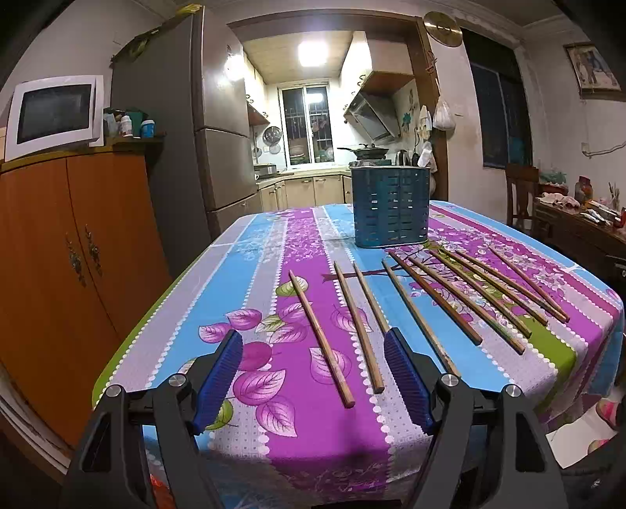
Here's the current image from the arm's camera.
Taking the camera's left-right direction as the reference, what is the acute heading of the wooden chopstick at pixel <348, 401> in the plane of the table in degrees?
Approximately 75°.
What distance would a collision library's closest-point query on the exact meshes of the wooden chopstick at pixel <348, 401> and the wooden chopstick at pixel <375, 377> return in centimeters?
Approximately 1.8cm.
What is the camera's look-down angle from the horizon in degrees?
Approximately 22°.
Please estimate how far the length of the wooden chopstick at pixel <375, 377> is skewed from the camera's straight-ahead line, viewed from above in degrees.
Approximately 1°.
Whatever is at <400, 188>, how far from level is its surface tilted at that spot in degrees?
Approximately 89°.
